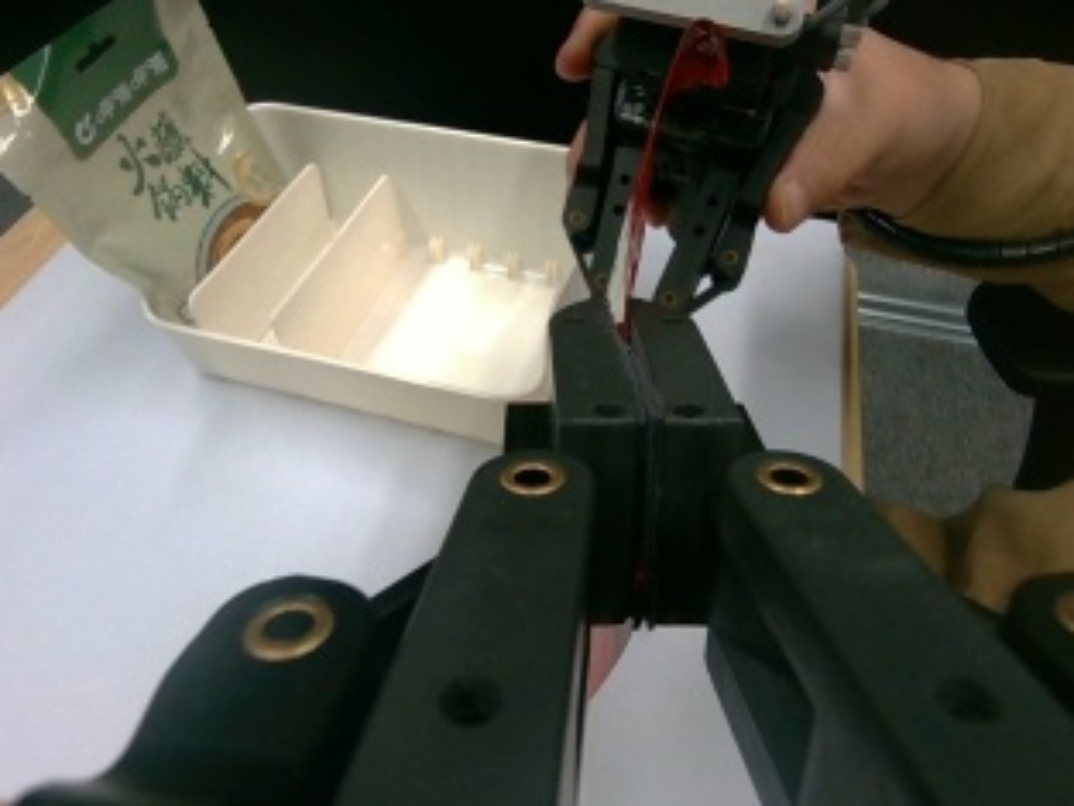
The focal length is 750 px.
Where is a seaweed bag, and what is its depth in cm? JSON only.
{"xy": [114, 128], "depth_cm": 34.7}
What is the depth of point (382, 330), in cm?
43.7
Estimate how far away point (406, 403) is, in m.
0.371
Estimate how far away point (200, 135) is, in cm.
39.5
